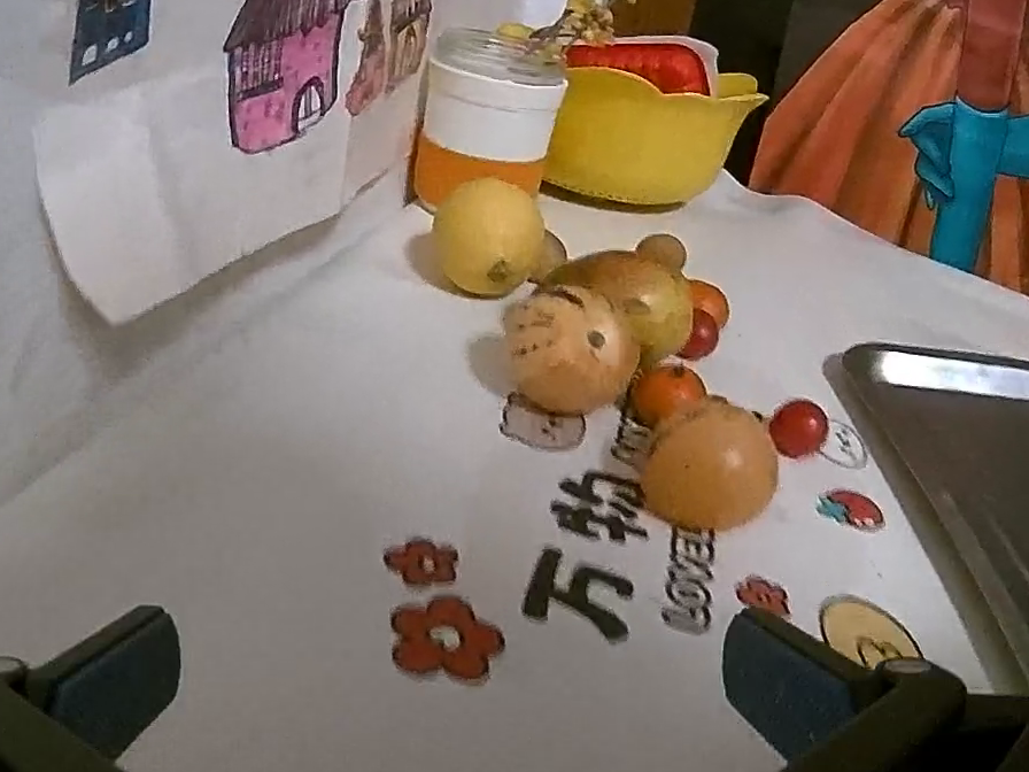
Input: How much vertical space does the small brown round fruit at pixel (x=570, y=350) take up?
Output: 1.7 inches
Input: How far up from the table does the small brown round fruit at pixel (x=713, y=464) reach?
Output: 1.4 inches
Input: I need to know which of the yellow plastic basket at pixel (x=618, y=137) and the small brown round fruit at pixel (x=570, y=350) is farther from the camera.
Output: The yellow plastic basket
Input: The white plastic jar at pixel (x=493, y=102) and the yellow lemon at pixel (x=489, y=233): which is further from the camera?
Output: The white plastic jar
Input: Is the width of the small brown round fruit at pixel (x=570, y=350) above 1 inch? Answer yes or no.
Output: Yes
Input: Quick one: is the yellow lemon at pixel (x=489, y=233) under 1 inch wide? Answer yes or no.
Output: No
